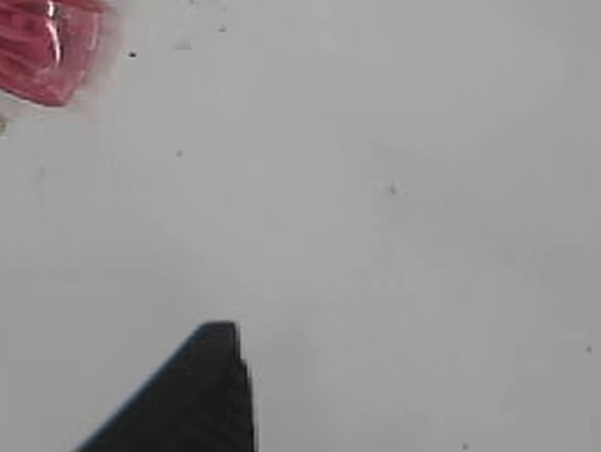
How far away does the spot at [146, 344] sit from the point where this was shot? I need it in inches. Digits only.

15.1

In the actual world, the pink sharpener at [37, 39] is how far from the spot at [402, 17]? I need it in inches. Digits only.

4.5

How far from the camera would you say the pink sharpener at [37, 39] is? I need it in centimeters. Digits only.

36.1

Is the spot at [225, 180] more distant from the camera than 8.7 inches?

Yes

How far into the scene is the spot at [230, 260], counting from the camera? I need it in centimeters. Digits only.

37.2

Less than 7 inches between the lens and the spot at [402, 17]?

No

